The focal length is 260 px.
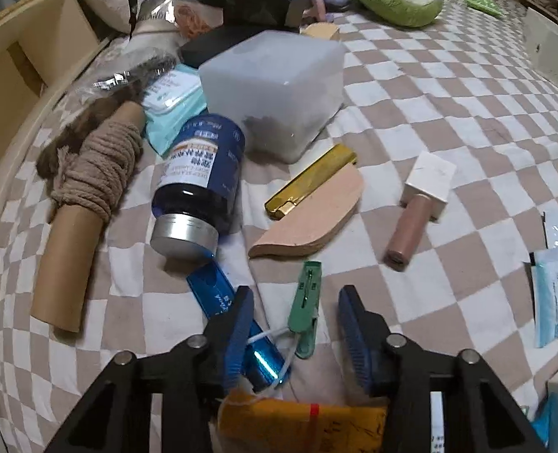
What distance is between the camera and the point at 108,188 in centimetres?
16.0

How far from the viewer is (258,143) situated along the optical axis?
18.3 centimetres

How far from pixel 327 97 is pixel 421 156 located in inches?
3.42

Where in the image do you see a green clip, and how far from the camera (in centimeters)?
(305, 309), 11.3 centimeters

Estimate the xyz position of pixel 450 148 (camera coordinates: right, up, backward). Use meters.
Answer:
(0.142, 0.066, -0.171)

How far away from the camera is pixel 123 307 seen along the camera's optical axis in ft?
0.45

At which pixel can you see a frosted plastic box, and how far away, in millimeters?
(276, 93), 141 millimeters

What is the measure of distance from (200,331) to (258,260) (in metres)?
0.05

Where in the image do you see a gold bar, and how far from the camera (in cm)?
(311, 180), 16.6 cm

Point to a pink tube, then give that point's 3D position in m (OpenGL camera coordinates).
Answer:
(408,229), at (0.075, -0.002, -0.135)

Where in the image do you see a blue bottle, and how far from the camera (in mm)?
(197, 188), 131 mm

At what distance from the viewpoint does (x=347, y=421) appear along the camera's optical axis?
0.09 m

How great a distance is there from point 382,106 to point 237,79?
0.455 ft

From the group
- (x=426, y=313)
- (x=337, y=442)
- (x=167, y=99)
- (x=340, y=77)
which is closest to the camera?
(x=337, y=442)

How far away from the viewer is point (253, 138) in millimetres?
181

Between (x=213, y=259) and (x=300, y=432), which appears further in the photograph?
(x=213, y=259)

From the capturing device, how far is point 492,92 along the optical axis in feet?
0.64

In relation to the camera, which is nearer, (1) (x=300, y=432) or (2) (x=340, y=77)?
(1) (x=300, y=432)

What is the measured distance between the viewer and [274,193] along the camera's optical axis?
6.72 inches

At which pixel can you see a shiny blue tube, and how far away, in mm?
(213, 289), 138 mm

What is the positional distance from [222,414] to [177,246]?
8.9 cm

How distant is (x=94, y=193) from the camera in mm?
150

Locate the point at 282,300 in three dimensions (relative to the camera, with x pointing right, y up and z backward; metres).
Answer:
(0.001, -0.041, -0.136)
